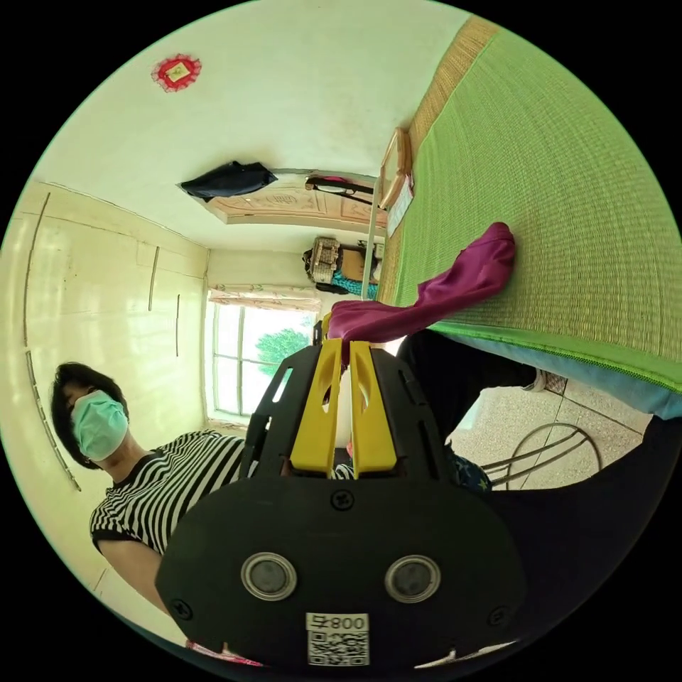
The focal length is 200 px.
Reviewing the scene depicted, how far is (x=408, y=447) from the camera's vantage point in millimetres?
63

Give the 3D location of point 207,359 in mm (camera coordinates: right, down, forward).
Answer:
(-2620, 276, 3316)

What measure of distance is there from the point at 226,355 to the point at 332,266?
2.62 meters

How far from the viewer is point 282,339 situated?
334.9cm

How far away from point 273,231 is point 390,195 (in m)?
1.94

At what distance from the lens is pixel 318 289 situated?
115.39 inches

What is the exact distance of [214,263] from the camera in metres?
2.95

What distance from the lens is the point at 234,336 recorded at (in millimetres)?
3349

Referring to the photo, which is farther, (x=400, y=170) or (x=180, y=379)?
(x=180, y=379)

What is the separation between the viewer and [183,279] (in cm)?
247.3

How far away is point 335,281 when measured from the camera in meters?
2.64

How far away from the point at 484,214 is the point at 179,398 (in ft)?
13.35

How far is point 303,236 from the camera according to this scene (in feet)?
7.66

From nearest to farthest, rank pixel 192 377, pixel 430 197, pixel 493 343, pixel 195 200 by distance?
1. pixel 493 343
2. pixel 430 197
3. pixel 195 200
4. pixel 192 377

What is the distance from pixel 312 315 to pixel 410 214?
268.3cm

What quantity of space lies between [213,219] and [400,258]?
237.5cm

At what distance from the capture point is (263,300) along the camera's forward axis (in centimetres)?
309.0

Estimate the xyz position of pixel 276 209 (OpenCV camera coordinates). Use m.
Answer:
(-0.722, -1.453, 1.784)

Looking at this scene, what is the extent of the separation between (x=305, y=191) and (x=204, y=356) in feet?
10.95

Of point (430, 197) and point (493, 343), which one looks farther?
point (430, 197)

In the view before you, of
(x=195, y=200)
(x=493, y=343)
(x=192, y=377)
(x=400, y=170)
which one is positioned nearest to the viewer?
(x=493, y=343)

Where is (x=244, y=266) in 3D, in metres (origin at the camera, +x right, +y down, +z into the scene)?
(-1.675, -1.313, 2.979)

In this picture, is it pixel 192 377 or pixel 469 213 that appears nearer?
pixel 469 213
